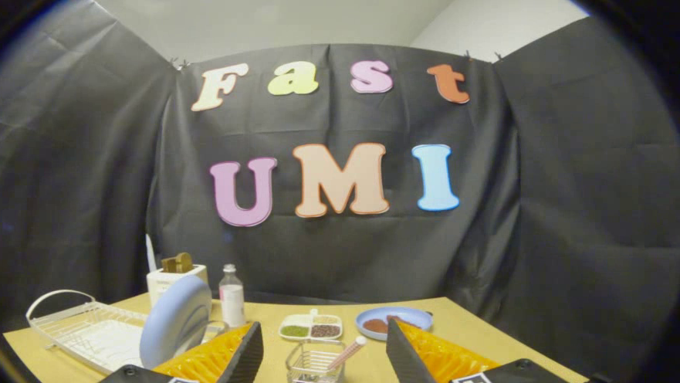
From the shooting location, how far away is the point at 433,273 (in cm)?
83.3

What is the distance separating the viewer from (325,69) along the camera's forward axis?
1085 mm

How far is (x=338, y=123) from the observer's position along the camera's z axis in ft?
3.360

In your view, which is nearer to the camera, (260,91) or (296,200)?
(296,200)

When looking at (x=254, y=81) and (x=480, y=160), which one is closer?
(x=480, y=160)

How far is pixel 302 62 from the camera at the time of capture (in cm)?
110.3

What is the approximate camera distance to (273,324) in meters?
0.563

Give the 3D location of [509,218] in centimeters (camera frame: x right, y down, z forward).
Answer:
(68.0, 9.5, 85.0)

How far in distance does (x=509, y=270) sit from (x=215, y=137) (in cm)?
142.9

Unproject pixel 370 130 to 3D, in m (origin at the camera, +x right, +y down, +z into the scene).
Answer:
(0.126, -0.286, 1.004)

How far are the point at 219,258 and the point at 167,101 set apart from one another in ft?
3.287

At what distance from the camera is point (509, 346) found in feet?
1.157

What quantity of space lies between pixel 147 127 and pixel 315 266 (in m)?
1.102

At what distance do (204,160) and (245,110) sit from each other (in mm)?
315

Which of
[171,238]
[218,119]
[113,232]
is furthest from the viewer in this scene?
[218,119]

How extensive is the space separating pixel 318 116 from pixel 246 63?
0.593 m

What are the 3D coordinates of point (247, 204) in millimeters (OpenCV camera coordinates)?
(-372, 51, 971)

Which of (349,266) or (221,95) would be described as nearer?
(349,266)

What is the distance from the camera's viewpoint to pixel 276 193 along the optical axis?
975 mm

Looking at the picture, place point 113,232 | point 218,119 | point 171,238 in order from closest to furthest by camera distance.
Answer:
point 113,232 < point 171,238 < point 218,119

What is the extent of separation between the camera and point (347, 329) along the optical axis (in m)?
0.538

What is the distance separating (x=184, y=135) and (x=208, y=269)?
72.5 cm

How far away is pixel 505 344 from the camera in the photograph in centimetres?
36.5
